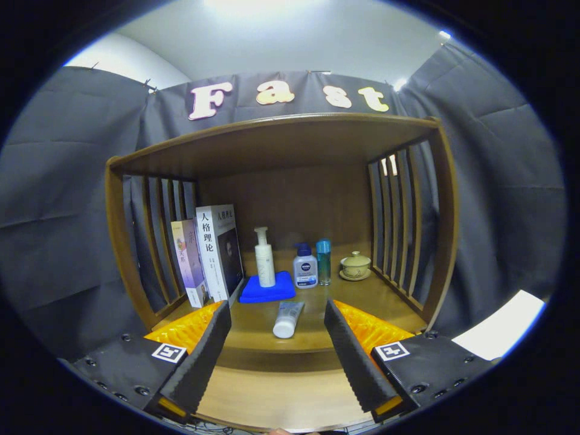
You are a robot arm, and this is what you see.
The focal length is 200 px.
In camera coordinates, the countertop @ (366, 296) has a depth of 40 cm.
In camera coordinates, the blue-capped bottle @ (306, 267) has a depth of 47 cm.
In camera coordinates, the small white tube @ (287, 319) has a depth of 29 cm.
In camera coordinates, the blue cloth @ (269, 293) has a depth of 43 cm.
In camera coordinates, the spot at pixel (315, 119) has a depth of 23 cm.
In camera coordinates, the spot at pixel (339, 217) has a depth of 57 cm.
